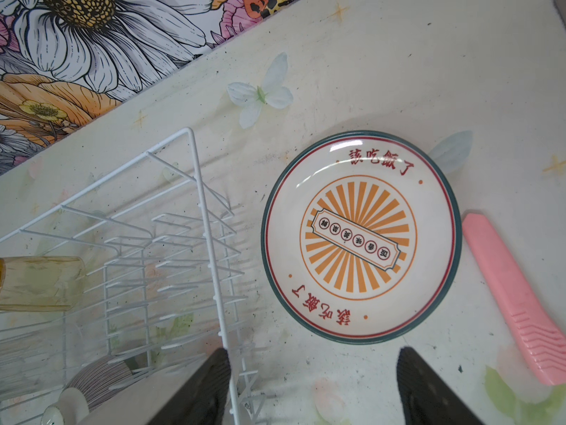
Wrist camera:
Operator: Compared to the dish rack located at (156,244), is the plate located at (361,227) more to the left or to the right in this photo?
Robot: right
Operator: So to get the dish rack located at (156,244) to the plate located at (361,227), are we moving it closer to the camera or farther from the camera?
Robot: closer
